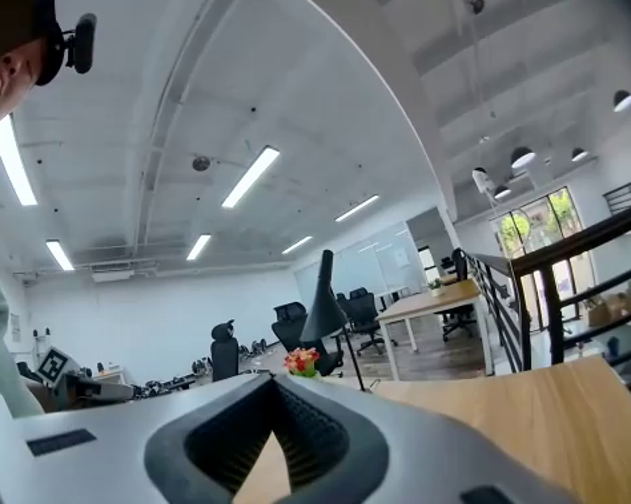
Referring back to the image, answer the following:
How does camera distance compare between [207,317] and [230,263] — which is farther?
[230,263]

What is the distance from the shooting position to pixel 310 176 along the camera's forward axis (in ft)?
14.730

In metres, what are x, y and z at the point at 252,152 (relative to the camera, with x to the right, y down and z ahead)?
(-0.984, -1.682, 3.086)

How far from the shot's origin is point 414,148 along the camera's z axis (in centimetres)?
448.9

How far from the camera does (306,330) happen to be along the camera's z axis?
21.25 inches

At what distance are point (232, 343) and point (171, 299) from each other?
4.403 m

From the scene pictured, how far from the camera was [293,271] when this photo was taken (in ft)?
23.255

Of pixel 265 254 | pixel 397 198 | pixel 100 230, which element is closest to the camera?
pixel 100 230

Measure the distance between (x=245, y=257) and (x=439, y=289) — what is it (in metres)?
5.236

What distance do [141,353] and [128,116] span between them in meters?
4.855

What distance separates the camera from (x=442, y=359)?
2013 millimetres

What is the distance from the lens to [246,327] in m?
5.440

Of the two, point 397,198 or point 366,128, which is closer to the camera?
point 366,128

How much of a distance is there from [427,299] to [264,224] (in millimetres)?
4819

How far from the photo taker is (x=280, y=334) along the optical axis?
6.260 feet

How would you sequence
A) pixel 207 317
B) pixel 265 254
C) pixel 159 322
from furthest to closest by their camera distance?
pixel 265 254, pixel 207 317, pixel 159 322

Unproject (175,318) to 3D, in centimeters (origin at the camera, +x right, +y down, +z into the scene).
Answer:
(-363.5, 169.2, 421.6)

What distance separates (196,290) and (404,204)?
620.4 centimetres

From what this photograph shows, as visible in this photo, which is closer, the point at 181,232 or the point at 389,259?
the point at 181,232

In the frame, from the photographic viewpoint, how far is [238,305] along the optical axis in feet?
18.315

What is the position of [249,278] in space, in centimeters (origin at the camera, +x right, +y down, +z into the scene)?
(-211.2, 84.1, 616.8)

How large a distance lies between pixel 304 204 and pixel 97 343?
635.7 centimetres

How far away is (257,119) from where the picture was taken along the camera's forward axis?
8.426ft
